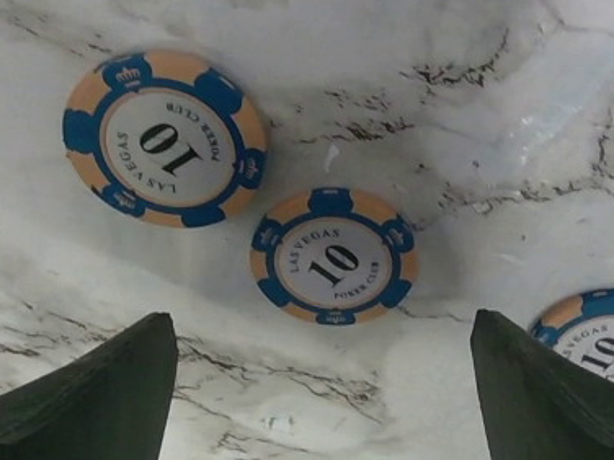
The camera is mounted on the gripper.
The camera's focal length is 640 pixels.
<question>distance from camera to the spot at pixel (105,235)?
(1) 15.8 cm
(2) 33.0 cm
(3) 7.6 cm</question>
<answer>1</answer>
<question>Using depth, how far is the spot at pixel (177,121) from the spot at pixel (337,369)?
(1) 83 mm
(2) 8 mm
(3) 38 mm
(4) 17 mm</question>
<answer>1</answer>
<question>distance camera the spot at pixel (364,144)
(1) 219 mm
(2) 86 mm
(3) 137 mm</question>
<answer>3</answer>
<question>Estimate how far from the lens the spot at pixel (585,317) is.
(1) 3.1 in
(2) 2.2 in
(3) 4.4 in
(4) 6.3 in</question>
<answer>4</answer>
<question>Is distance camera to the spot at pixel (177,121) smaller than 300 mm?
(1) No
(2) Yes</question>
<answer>2</answer>
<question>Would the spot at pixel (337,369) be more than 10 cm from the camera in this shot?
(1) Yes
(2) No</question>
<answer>1</answer>
